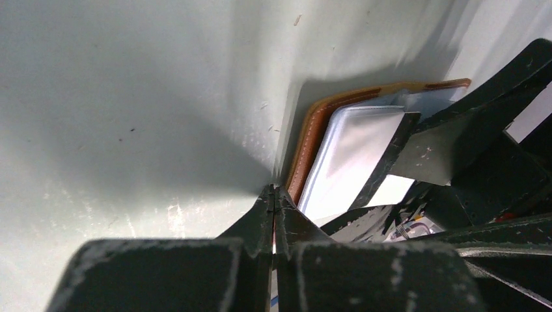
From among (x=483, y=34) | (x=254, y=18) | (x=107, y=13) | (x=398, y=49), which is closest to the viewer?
(x=107, y=13)

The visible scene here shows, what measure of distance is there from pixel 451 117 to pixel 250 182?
0.124 m

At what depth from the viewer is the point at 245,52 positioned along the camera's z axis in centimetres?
9.4

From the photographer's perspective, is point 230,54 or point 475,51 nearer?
point 230,54

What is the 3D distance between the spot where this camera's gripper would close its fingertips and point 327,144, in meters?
0.037

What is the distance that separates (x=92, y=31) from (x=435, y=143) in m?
0.179

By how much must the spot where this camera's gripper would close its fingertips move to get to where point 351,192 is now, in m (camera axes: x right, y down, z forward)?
(0.051, 0.005, 0.039)

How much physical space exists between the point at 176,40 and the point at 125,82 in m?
0.018

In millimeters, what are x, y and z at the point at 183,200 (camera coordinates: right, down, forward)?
(-39, 18, 115)

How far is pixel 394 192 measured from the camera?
0.217 meters

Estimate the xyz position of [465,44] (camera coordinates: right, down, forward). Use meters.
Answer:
(0.136, -0.081, 0.201)

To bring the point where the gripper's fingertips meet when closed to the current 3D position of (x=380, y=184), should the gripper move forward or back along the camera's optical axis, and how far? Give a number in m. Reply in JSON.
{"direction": "forward", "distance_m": 0.050}

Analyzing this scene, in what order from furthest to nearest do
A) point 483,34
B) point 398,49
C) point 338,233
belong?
1. point 338,233
2. point 483,34
3. point 398,49

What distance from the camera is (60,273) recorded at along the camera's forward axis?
98 millimetres

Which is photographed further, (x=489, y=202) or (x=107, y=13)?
(x=489, y=202)

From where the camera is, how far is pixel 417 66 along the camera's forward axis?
0.176 metres

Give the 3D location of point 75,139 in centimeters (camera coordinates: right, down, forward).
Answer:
(-5.6, -0.5, 7.6)

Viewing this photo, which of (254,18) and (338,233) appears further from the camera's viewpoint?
(338,233)

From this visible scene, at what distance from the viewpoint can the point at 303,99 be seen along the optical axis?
12.6cm

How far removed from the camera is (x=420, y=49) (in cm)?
16.5

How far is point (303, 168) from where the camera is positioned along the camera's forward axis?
151 mm

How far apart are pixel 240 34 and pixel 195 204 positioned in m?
0.072

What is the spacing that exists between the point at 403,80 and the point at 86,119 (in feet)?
0.543

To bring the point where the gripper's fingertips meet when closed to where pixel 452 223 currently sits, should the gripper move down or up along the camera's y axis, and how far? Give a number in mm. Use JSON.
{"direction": "down", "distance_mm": 67}

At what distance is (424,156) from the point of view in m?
0.179

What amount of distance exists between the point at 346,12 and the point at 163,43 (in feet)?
0.242

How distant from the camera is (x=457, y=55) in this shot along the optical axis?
20.6 centimetres
